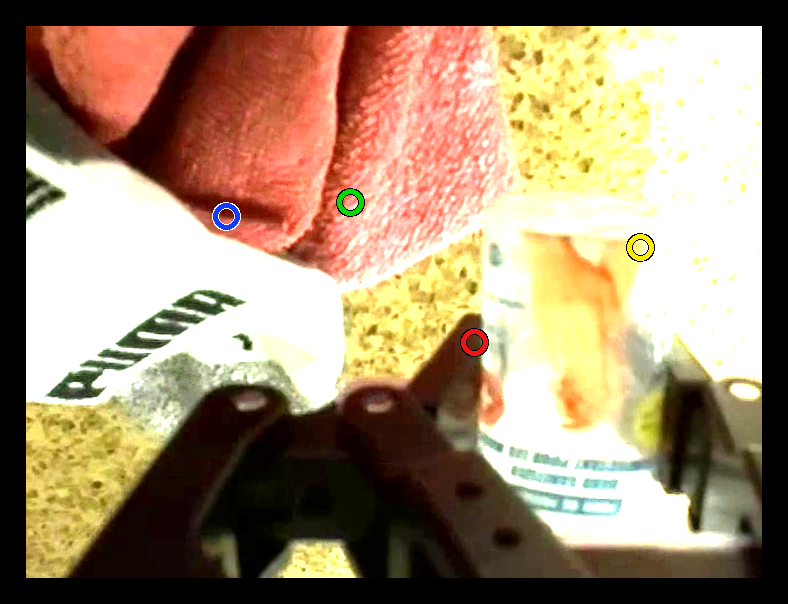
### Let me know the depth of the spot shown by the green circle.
The spot shown by the green circle sits about 20.3 cm away.

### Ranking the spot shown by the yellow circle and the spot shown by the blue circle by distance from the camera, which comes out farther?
I'd go with the spot shown by the blue circle.

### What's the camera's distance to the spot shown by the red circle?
Estimated at 15.1 cm.

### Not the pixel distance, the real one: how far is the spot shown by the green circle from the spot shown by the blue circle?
Around 3.0 cm.

